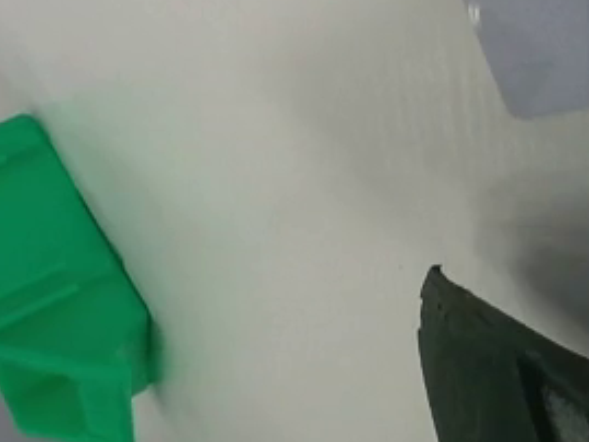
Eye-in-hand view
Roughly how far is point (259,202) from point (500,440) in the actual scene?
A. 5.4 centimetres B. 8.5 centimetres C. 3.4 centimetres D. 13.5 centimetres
D. 13.5 centimetres
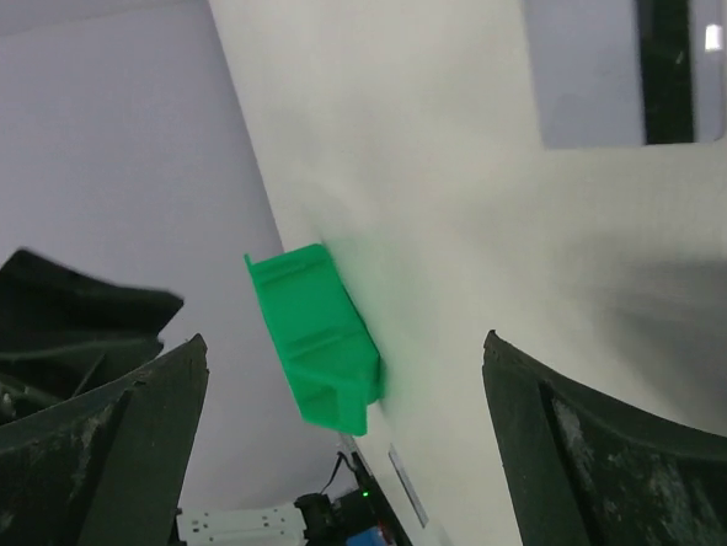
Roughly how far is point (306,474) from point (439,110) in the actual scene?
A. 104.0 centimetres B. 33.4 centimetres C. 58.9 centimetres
A. 104.0 centimetres
